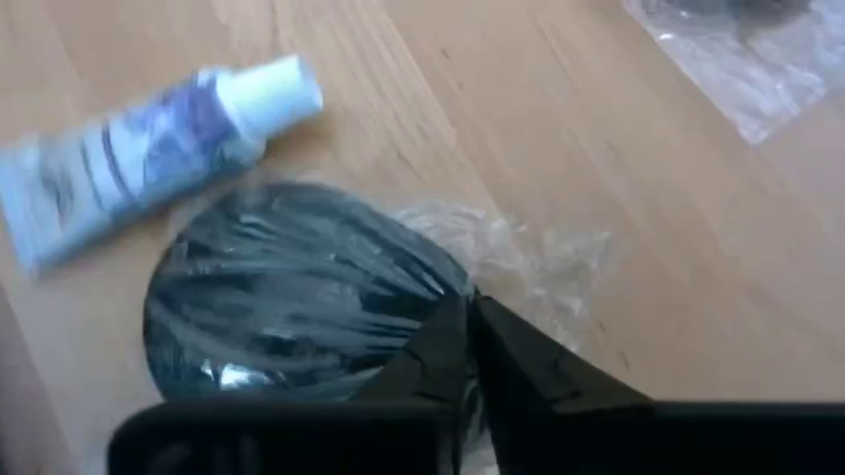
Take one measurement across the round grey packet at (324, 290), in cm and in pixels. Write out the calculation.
Physical span ≈ 7.9 cm
Edge pixels: (148, 290), (472, 290)
Span in pixels = 472 - 148 = 324 px
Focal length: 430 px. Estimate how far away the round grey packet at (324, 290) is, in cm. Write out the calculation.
Distance from the camera = focal length × physical span / span in pixels = 430 × 7.9 / 324 = 10.5 cm
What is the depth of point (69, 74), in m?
0.108
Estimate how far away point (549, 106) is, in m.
0.104
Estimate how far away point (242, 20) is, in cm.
10.7
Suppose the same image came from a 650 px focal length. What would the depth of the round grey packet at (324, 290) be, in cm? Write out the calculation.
Distance from the camera = focal length × physical span / span in pixels = 650 × 7.9 / 324 = 15.8 cm
